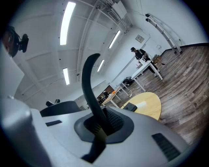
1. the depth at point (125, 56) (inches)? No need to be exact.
Around 147 in.
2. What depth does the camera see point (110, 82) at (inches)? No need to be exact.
Around 229 in.
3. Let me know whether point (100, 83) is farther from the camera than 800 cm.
No.
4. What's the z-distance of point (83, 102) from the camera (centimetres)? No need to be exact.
Around 553 cm.
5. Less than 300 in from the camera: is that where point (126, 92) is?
Yes.
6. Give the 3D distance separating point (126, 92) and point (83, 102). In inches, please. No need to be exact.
Around 198 in.
